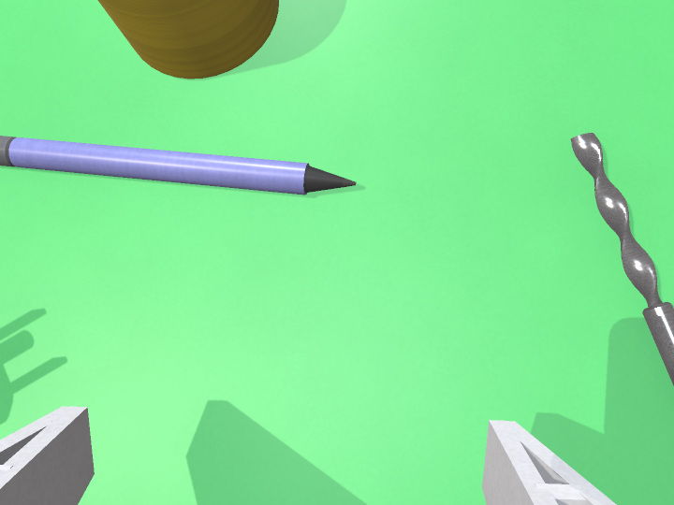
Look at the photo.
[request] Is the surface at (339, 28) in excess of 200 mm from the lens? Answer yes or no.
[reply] No
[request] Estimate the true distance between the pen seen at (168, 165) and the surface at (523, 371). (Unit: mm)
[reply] 91
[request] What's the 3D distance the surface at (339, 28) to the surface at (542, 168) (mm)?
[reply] 61
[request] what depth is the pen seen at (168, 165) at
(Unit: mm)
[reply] 138
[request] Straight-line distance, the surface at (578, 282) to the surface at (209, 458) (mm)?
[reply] 87
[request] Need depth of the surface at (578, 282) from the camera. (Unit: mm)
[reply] 129
